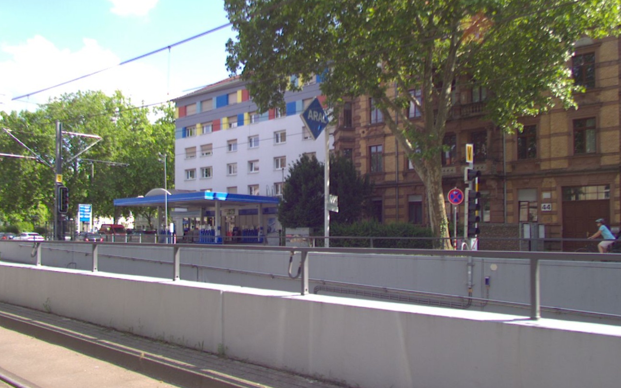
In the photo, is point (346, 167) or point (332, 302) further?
point (346, 167)

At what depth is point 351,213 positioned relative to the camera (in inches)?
1216

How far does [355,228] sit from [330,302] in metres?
16.2

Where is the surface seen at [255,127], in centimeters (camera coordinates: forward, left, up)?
(5638, 651, 743)

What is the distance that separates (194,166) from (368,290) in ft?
174

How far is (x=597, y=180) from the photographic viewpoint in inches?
1084

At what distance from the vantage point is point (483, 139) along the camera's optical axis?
1236 inches

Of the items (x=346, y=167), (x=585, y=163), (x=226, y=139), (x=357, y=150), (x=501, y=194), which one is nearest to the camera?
(x=585, y=163)

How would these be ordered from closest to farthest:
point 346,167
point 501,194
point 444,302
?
1. point 444,302
2. point 501,194
3. point 346,167

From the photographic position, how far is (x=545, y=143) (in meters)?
29.3

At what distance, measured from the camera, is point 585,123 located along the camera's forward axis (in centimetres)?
2839

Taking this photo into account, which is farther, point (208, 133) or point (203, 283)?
point (208, 133)

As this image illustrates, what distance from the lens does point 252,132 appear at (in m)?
56.6

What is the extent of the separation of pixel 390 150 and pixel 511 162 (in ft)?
26.9

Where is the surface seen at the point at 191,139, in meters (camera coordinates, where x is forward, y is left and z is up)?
(63.41, 15.74, 7.01)

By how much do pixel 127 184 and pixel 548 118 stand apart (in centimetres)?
5594

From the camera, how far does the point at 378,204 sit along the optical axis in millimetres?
35802

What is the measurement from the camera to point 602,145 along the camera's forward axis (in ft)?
90.2

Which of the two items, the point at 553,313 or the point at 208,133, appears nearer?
the point at 553,313

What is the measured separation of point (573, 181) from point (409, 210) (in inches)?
400

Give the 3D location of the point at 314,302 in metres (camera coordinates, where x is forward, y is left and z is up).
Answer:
(14.09, -0.09, -3.09)

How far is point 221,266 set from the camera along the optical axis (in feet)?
54.5

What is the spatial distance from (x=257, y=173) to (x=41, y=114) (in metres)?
30.5
